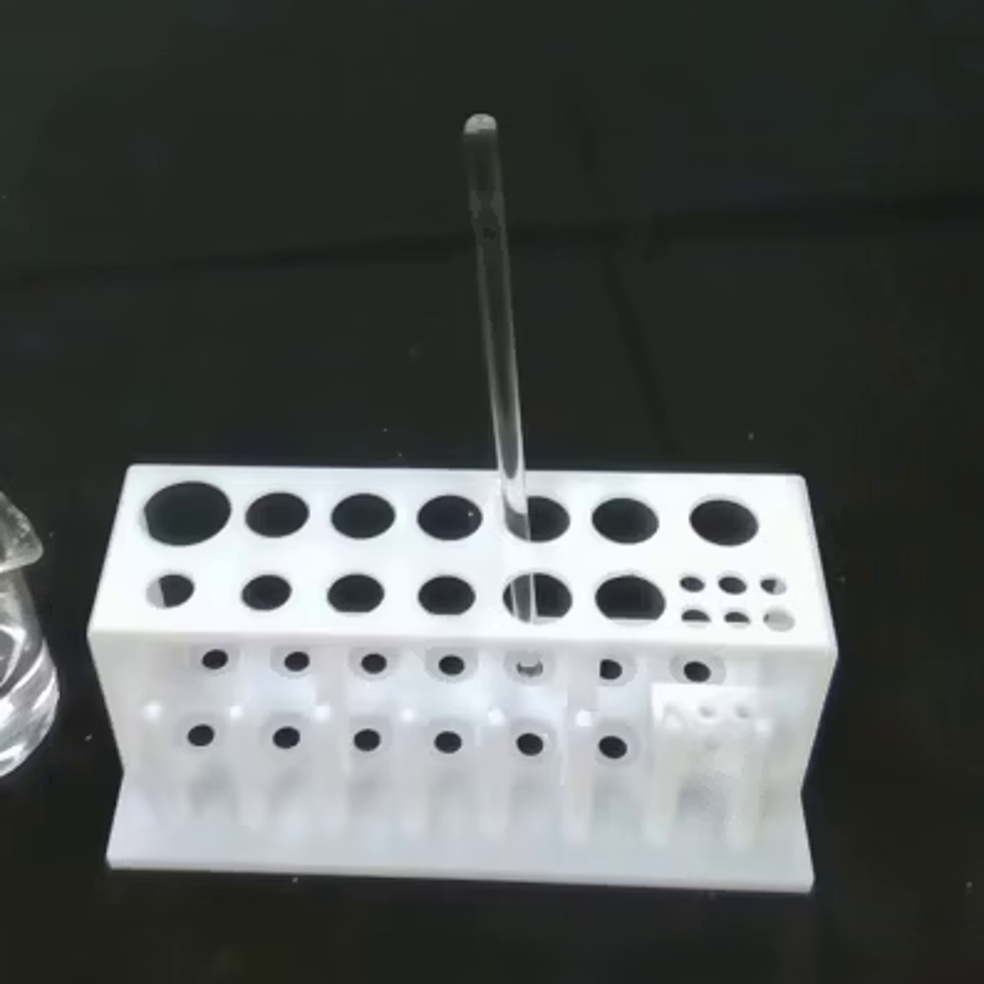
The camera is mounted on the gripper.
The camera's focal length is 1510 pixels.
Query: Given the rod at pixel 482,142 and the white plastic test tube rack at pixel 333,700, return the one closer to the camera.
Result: The rod.
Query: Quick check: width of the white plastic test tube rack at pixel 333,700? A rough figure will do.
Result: 13 centimeters.
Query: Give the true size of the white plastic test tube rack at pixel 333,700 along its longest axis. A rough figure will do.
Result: 23 centimeters.
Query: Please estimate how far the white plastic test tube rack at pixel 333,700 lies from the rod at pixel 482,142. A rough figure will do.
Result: 19 centimeters.
